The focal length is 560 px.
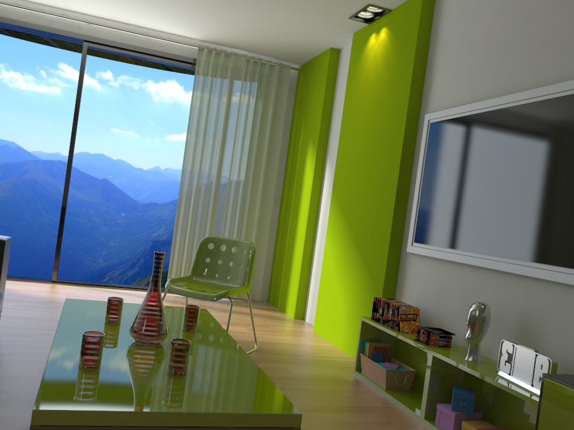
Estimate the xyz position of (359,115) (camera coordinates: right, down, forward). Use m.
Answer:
(0.59, -0.81, 4.54)

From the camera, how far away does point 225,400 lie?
1.81 m

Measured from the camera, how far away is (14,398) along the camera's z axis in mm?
2470

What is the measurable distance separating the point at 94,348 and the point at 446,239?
2174 millimetres

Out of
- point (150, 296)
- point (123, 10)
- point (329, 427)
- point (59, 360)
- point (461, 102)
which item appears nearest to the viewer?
point (59, 360)

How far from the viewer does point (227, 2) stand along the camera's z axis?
452 cm

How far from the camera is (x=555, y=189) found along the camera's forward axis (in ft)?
8.53

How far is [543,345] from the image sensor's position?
2.59 meters

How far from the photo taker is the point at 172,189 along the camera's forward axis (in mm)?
11778

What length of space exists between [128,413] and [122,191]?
10.5 meters

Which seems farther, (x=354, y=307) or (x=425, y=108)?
(x=354, y=307)

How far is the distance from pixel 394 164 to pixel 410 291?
884 millimetres

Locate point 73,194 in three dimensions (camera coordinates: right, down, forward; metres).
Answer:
(-4.35, -0.42, 11.26)

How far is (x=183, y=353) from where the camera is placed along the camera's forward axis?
6.59 feet

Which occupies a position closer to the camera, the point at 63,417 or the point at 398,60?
the point at 63,417

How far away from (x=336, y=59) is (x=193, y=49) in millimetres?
1538

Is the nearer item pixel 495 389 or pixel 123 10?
pixel 495 389

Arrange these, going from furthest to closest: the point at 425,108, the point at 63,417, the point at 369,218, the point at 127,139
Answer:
1. the point at 127,139
2. the point at 369,218
3. the point at 425,108
4. the point at 63,417

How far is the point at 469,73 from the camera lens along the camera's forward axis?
134 inches

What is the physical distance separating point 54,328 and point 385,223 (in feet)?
7.83

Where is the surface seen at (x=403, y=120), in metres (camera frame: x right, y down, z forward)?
(0.80, -0.66, 3.86)

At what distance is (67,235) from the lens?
1126cm

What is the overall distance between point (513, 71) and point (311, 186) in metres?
2.57
